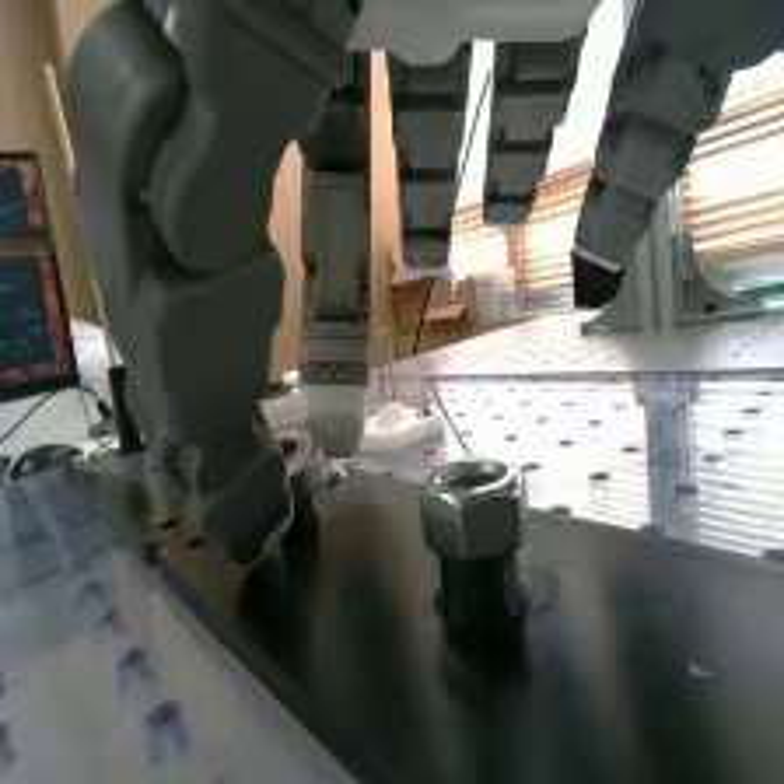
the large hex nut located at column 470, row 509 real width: 0.7 inches
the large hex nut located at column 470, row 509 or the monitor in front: The large hex nut
